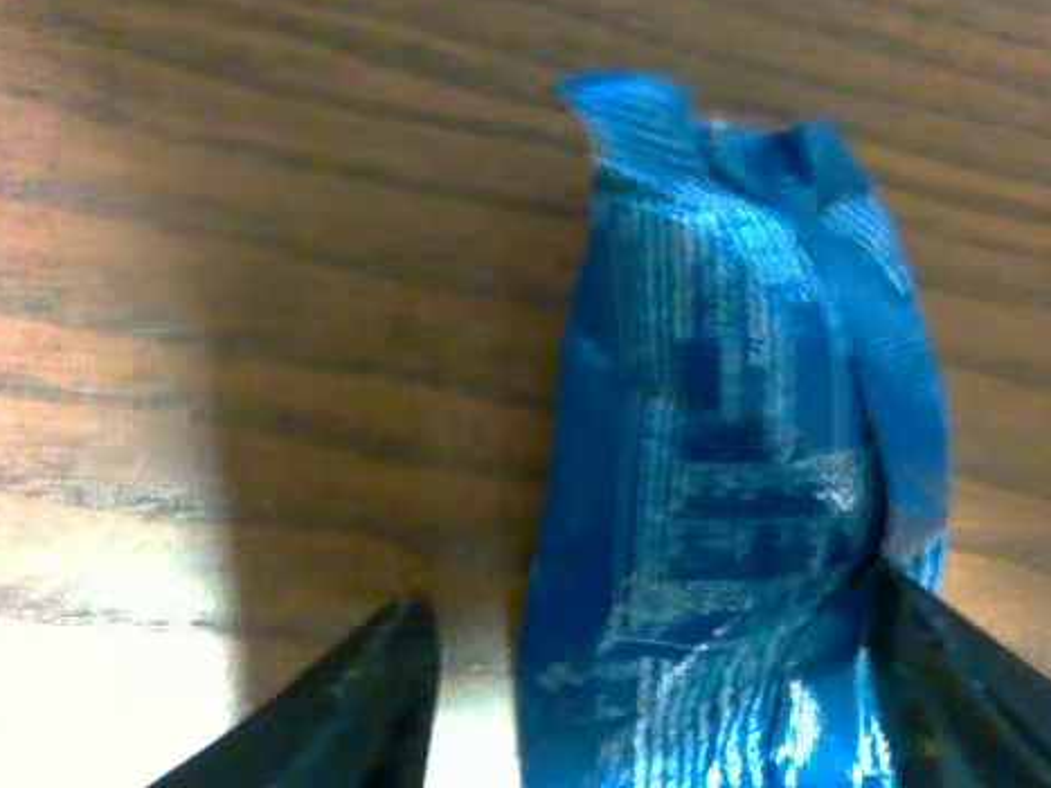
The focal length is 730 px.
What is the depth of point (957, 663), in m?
0.067
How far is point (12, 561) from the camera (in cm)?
8.7
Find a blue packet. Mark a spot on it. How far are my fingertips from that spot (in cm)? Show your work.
Where the fingertips would meet: at (628, 648), depth ≈ 9.5 cm
Blue packet: at (750, 458), depth ≈ 8.3 cm
Ahead = object depth - fingertip depth = 8.3 - 9.5 = -1.2 cm
Right of the fingertips ≈ 1.4 cm
Down from the fingertips ≈ -2.6 cm
Total distance = sqrt(ahead^2 + right^2 + down^2) = sqrt((-1.2)^2 + 1.4^2 + (-2.6)^2) = 3.2 cm
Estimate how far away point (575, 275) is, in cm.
10.2
